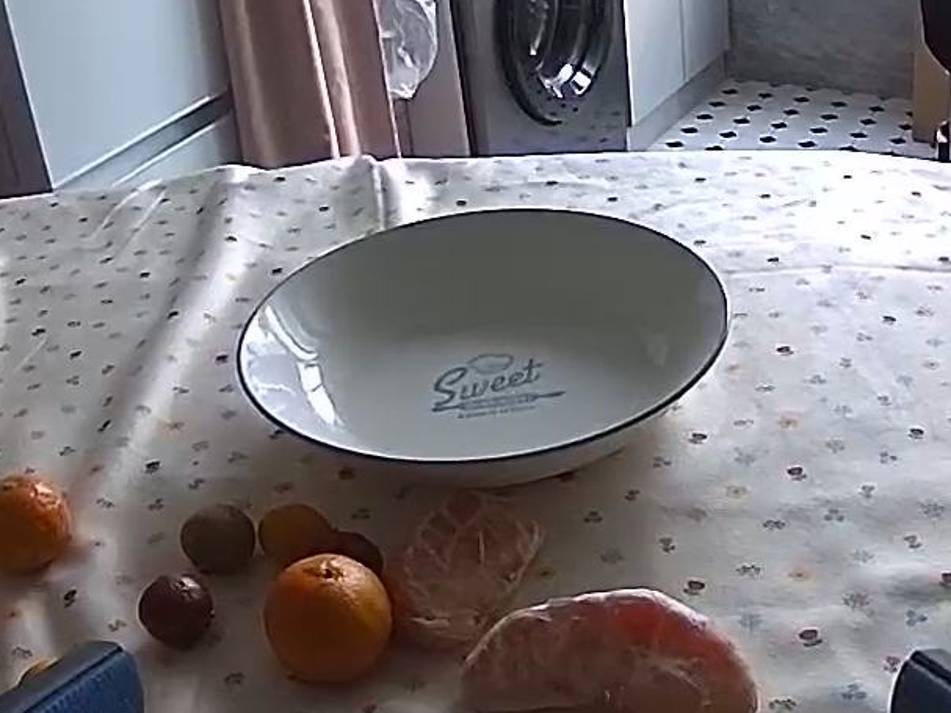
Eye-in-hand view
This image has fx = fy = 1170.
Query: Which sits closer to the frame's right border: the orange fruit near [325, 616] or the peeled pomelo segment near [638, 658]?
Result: The peeled pomelo segment.
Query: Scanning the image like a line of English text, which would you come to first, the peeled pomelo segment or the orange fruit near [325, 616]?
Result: The orange fruit.
